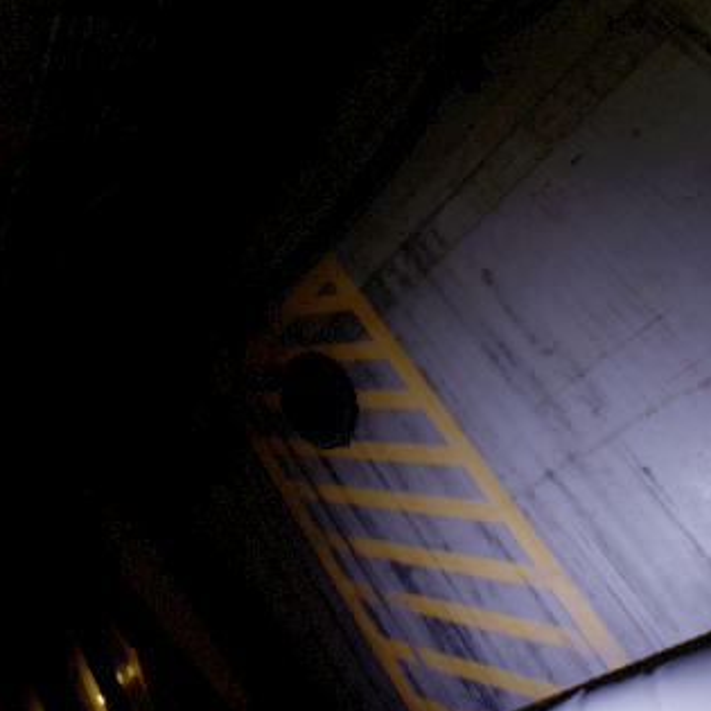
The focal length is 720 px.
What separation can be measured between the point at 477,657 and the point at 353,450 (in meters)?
1.73

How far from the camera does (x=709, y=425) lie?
462 centimetres

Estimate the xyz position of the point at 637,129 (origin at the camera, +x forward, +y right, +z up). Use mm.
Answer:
(4355, 1686, 1390)

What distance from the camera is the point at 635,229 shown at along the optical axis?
453 centimetres

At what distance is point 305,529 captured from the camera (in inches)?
273

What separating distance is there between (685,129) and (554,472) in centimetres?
240

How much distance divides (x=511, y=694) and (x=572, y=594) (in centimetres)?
104

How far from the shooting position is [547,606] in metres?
5.62

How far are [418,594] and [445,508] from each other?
0.84 metres

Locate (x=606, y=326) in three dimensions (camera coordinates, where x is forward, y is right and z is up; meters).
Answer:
(4.81, 1.56, 0.24)

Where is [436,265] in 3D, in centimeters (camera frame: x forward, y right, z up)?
(542, 59, 71)

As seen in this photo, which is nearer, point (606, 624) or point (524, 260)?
point (524, 260)

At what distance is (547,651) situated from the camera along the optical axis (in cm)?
572

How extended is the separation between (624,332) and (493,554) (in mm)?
1985

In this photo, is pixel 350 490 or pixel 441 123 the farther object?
pixel 350 490

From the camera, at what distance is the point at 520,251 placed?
501 cm

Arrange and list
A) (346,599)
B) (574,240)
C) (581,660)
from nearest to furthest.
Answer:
(574,240), (581,660), (346,599)

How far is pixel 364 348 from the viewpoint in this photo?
602cm

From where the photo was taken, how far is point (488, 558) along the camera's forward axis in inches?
229

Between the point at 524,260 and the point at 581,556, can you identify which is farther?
the point at 581,556

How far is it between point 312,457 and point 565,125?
11.8 ft

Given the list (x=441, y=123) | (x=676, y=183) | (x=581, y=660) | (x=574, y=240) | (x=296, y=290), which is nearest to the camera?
(x=676, y=183)

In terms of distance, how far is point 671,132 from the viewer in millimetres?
4253
